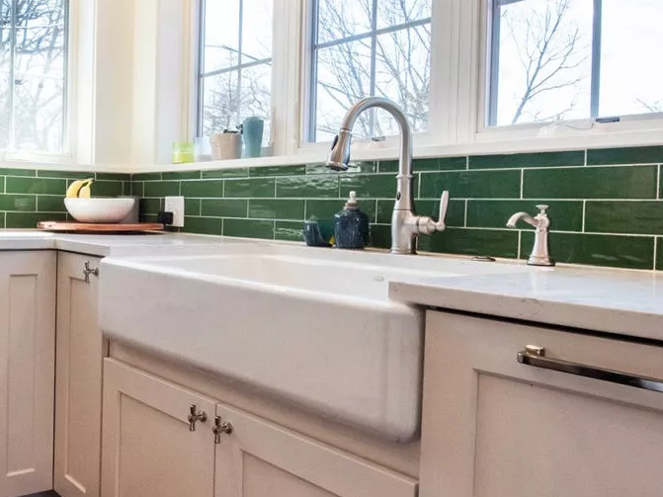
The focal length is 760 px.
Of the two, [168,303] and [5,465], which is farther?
[5,465]

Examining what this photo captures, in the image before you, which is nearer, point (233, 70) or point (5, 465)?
point (5, 465)

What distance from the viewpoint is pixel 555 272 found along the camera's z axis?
1636mm

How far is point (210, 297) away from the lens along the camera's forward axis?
149 centimetres

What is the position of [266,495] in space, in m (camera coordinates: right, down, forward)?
(-0.13, 0.48, 1.47)

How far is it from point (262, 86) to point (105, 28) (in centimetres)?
79

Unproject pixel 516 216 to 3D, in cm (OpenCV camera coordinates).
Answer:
(37, -6, 175)

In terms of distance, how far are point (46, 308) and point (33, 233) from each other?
261 mm

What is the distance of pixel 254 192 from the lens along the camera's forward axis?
255 cm

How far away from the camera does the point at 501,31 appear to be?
2050 mm

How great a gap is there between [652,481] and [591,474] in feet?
0.22

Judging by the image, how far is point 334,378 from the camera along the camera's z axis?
48.2 inches

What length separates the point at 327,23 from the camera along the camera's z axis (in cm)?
253

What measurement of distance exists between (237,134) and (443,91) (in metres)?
0.81

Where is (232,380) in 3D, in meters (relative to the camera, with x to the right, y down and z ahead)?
(-0.20, 0.26, 1.51)

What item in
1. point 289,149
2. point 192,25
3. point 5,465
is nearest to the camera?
point 5,465

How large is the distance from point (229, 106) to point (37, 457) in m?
1.46

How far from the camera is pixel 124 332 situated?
1.80m

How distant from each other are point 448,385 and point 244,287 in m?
0.43

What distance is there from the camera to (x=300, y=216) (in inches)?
93.8

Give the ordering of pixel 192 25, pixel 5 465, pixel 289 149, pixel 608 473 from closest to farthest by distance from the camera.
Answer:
pixel 608 473, pixel 5 465, pixel 289 149, pixel 192 25

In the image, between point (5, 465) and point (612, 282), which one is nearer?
point (612, 282)

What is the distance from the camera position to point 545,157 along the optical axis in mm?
1798
